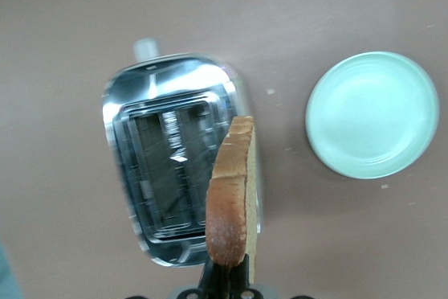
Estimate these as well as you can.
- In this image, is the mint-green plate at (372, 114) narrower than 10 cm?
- No
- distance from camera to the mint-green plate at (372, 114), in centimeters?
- 50.1 cm
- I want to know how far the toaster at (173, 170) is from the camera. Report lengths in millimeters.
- 356 mm
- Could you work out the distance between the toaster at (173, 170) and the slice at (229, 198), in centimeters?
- 22.5 cm
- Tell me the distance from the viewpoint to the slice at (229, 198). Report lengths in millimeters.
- 144 mm
